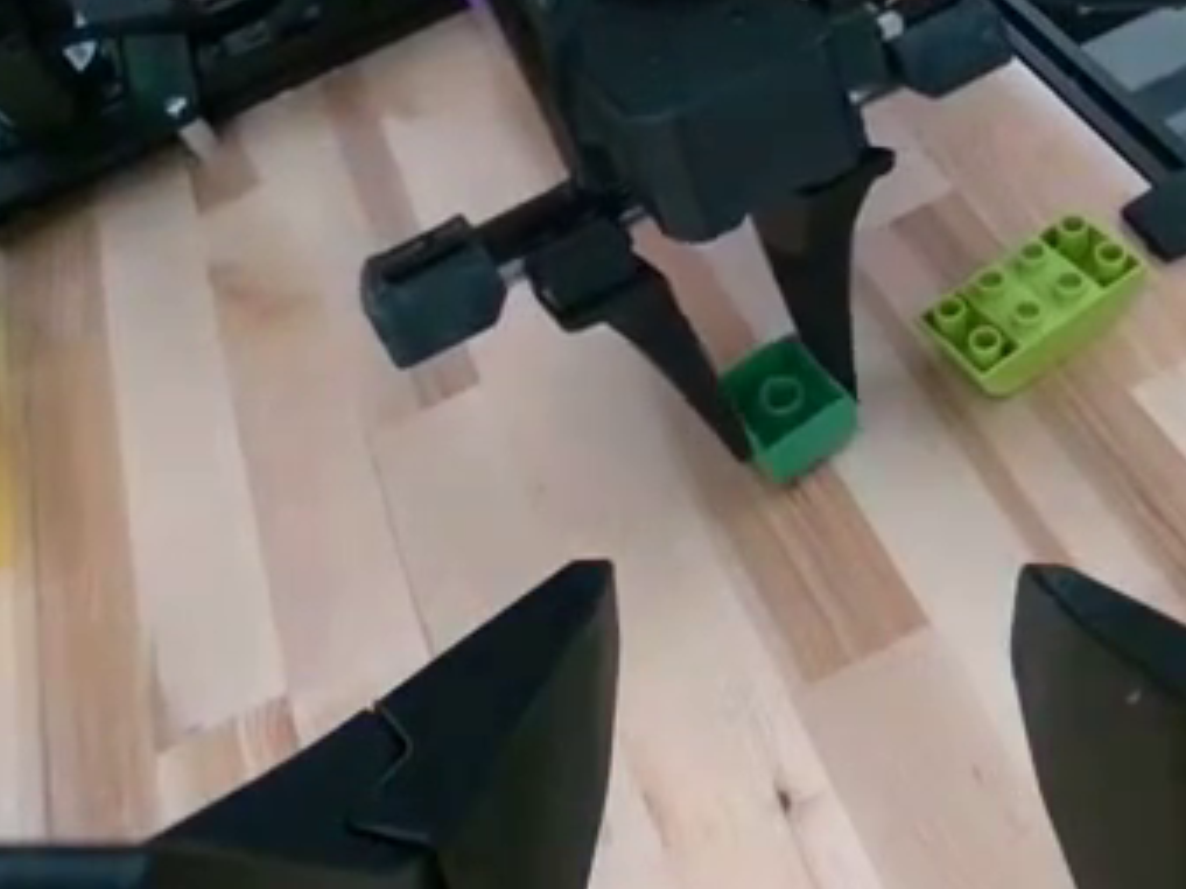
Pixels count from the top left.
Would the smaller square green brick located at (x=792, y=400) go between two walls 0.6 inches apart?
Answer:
no
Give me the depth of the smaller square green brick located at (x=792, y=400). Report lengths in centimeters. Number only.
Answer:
34.2
